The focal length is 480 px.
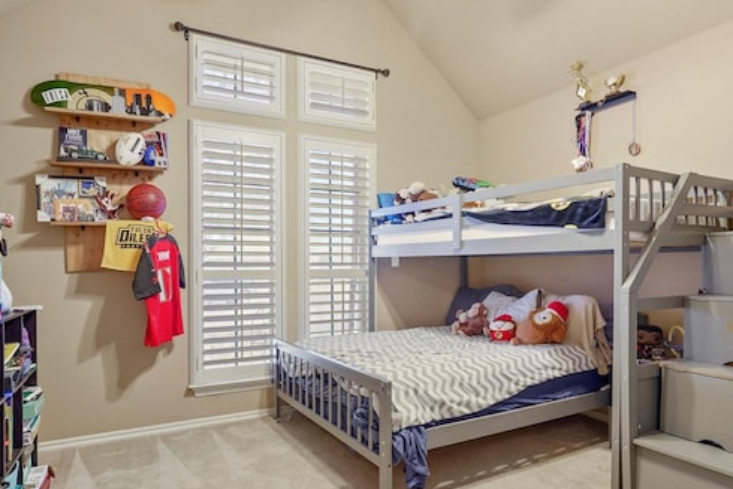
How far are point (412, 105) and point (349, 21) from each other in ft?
2.99

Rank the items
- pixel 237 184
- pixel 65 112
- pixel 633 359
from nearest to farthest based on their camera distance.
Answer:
1. pixel 633 359
2. pixel 65 112
3. pixel 237 184

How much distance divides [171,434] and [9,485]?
1358 mm

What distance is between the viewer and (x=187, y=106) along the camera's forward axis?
3.49m

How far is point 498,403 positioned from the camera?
270 cm

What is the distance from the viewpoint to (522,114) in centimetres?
446

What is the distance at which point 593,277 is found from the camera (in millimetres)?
3754

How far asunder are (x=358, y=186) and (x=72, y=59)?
227cm

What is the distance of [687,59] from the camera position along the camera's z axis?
327cm

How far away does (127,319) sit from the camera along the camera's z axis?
325 cm

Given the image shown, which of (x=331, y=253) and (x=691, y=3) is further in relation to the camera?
(x=331, y=253)

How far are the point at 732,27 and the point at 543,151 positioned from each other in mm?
1479

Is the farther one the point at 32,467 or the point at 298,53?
the point at 298,53

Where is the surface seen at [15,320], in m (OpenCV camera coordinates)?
(-1.73, 0.38, 2.27)

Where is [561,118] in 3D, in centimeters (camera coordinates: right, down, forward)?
(163, -104, 409)

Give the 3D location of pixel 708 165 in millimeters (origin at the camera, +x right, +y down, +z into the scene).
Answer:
(2162, -496, 3116)

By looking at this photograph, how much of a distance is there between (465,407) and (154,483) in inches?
69.2

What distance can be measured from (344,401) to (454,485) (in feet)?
2.45

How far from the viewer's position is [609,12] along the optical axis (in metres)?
3.41

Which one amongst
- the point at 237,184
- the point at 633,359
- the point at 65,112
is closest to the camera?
the point at 633,359

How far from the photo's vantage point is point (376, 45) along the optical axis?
435 centimetres

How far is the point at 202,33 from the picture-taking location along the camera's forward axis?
355 cm

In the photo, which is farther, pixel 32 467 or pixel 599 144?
pixel 599 144
